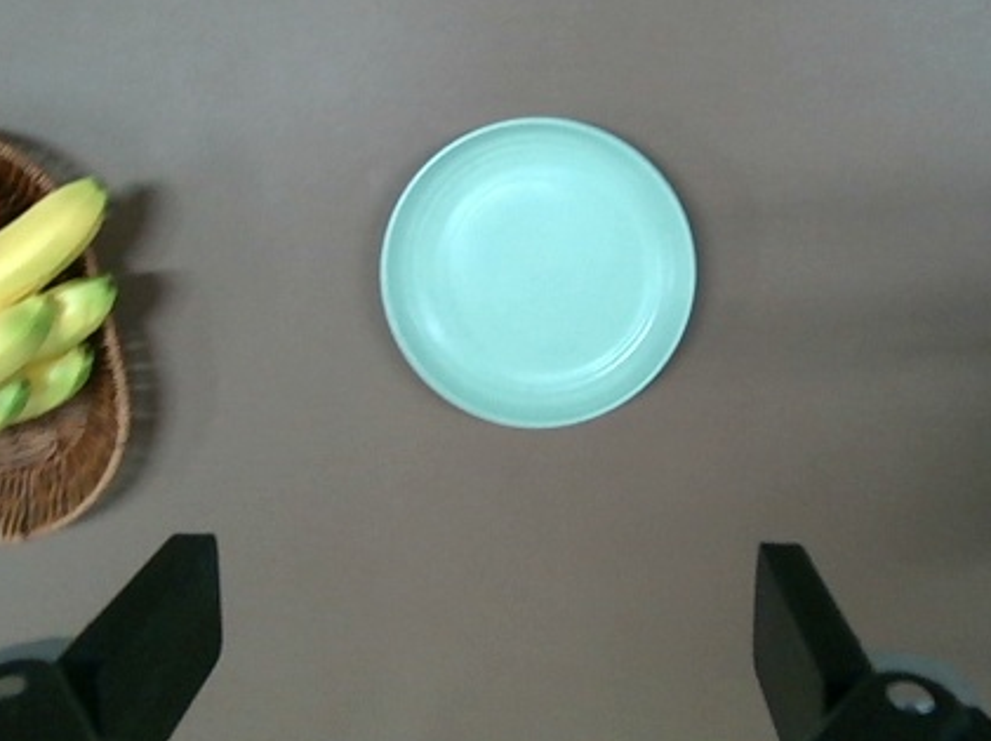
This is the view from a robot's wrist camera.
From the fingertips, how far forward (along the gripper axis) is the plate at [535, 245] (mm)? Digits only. 438
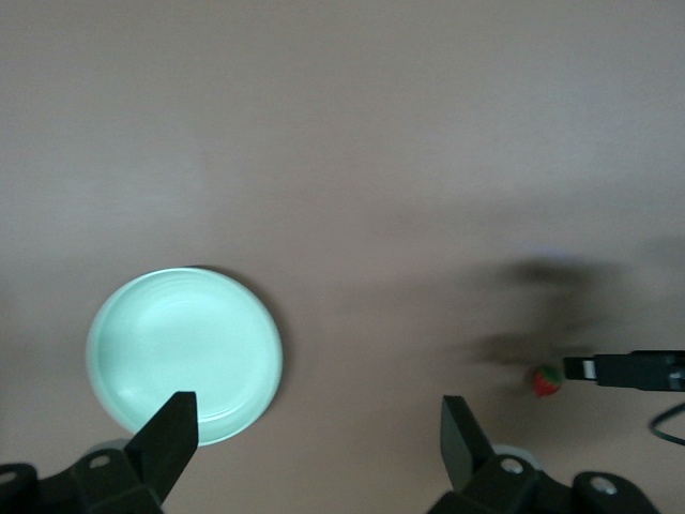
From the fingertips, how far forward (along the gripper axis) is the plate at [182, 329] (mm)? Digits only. 292
